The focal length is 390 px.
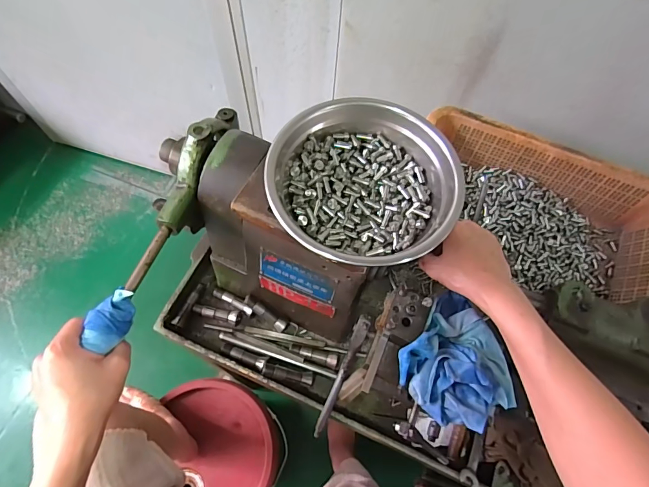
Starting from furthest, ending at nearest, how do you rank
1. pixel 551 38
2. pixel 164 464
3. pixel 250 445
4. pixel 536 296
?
pixel 250 445 > pixel 551 38 > pixel 164 464 > pixel 536 296

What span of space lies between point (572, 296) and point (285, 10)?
2.224 feet

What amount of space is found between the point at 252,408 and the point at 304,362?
354 millimetres

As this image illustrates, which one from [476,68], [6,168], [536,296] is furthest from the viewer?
[6,168]

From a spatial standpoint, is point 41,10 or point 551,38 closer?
point 551,38

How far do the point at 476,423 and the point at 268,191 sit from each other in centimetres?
28.9

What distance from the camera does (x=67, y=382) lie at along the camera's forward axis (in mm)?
327

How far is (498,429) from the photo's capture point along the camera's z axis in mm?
523

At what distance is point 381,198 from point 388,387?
20.9cm

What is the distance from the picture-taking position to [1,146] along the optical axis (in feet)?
5.314

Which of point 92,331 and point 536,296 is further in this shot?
point 536,296

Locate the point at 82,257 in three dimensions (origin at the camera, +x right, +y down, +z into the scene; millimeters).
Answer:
(-878, 50, 1401)

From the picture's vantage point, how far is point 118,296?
0.375 meters

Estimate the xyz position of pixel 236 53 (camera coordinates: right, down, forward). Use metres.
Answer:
(-0.200, -0.431, 0.875)

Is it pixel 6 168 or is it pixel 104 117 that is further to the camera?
pixel 6 168

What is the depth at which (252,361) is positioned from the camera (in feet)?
1.913

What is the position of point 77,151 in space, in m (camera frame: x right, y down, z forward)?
(-1.035, -0.385, 1.617)

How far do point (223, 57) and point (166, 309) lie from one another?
2.044 feet

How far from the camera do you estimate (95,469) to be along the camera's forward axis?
0.405m

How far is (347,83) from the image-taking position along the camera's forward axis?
814 mm

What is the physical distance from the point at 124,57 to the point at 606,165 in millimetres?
1152

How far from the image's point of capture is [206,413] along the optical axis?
857 millimetres

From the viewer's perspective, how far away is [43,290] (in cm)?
134.7
